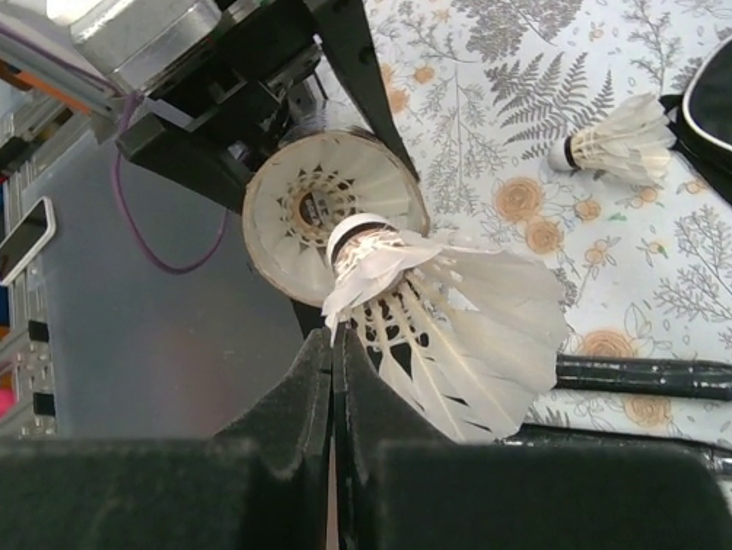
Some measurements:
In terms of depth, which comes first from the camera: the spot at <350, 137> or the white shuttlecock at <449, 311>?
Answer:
the white shuttlecock at <449, 311>
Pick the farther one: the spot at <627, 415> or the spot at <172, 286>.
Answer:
the spot at <172, 286>
